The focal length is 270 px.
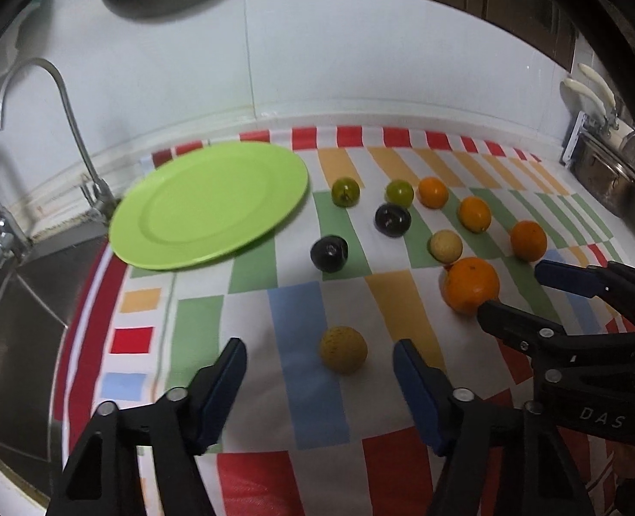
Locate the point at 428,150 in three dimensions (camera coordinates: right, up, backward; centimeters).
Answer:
(16.5, 16.4, -35.1)

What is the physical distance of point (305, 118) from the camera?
332 millimetres

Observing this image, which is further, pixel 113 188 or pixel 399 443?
pixel 113 188

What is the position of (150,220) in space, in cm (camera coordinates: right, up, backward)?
(-17.5, 4.1, -23.6)

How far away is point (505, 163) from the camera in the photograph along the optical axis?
0.351 meters

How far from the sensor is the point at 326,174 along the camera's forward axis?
29.0 cm

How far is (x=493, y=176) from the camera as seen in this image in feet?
1.027

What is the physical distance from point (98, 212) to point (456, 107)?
0.553 metres

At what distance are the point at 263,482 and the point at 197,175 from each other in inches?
12.25

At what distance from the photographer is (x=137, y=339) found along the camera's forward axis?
0.153m

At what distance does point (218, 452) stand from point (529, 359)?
0.699 ft

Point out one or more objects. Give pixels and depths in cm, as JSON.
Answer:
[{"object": "cloth", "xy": [306, 326], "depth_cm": 16.3}, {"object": "green plate", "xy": [206, 206], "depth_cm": 24.7}]

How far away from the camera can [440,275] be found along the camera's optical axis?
0.190 m

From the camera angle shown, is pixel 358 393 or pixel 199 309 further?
pixel 199 309

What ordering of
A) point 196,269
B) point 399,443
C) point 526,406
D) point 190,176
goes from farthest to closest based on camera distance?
point 190,176 → point 196,269 → point 399,443 → point 526,406

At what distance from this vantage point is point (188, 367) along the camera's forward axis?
14.2 centimetres

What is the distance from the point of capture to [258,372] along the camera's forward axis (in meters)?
0.142

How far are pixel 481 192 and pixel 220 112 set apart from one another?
0.361 metres
